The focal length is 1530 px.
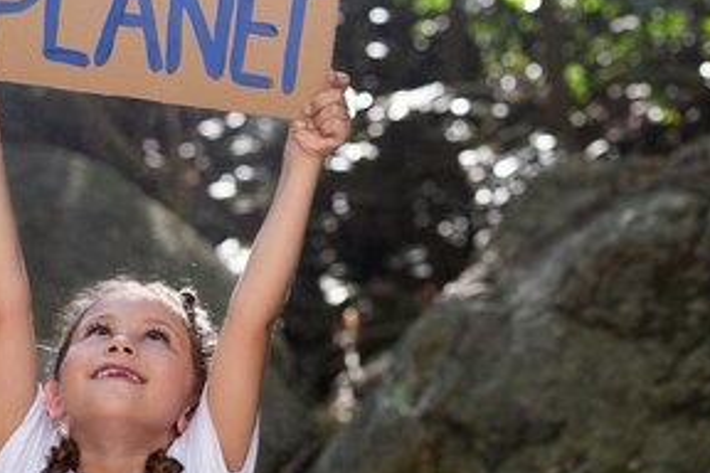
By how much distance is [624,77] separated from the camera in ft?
17.7

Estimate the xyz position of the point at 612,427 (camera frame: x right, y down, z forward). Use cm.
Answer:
(61, 45, 365)

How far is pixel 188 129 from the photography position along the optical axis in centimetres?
640

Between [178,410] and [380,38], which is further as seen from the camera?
[380,38]

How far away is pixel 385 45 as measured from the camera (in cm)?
661

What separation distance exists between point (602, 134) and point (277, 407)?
5.38 ft

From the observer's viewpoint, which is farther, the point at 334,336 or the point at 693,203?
the point at 334,336

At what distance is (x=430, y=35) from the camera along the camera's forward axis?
6.65 meters

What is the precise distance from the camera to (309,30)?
2311 millimetres

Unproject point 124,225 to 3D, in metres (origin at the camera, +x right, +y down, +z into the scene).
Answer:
(-0.76, -0.04, 5.09)

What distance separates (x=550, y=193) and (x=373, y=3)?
95.9 inches

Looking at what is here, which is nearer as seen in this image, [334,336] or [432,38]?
[334,336]

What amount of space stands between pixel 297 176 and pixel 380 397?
6.12ft

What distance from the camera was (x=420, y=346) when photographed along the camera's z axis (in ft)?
13.2

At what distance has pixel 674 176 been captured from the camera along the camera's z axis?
412 centimetres

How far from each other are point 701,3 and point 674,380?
1972mm

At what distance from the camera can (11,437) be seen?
2.17m

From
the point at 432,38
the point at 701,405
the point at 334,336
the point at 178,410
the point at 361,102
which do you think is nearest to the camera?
the point at 178,410

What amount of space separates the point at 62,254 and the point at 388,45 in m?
2.25

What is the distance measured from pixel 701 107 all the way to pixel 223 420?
11.1ft

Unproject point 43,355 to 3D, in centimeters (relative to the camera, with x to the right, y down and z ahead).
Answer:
(-92, 35, 456)

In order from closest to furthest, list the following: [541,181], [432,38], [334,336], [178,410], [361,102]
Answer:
[178,410] < [361,102] < [541,181] < [334,336] < [432,38]

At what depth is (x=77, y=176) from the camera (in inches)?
206
